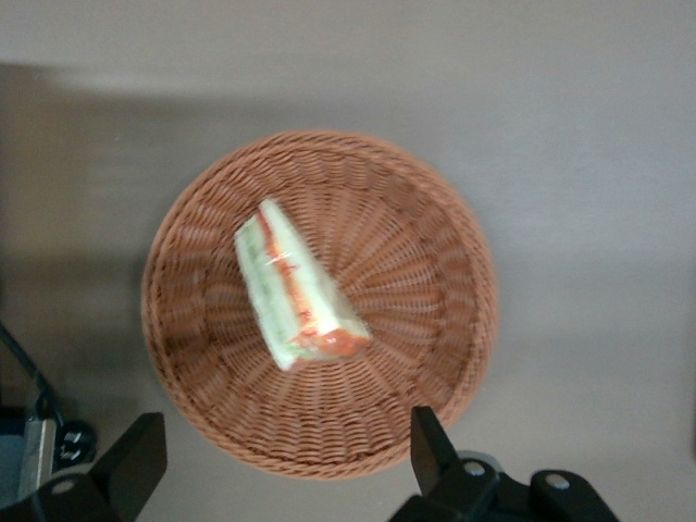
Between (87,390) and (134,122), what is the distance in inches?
10.39

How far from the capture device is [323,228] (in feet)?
1.26

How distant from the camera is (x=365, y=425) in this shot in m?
0.39

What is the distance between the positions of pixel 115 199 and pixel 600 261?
1.521ft

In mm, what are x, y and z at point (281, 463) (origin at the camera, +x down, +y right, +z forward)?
(171, -61, 363)

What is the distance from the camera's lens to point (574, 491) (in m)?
0.09

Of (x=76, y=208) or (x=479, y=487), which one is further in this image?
(x=76, y=208)

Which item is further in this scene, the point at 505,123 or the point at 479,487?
the point at 505,123

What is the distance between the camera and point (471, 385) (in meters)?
0.36

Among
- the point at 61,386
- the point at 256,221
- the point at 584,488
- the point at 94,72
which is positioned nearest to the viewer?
the point at 584,488

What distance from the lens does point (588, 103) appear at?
386 mm

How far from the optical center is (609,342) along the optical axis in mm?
410

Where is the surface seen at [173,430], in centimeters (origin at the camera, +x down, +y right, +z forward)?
(16.3, -17.7, 41.7)

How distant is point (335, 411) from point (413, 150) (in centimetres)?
25.7

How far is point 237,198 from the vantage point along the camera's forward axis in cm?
36.9

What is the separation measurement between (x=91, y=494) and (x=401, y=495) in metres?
0.39

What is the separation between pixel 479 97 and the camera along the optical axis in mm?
385

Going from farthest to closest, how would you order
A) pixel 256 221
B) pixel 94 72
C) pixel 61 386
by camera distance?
pixel 61 386 → pixel 94 72 → pixel 256 221

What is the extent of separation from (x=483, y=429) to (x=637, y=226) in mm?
245

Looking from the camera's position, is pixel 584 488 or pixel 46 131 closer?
pixel 584 488

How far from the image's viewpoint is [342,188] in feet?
1.25

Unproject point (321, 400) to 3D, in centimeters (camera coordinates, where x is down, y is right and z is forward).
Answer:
(12.8, -2.8, 40.2)

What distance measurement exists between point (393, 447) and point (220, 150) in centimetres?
30.8
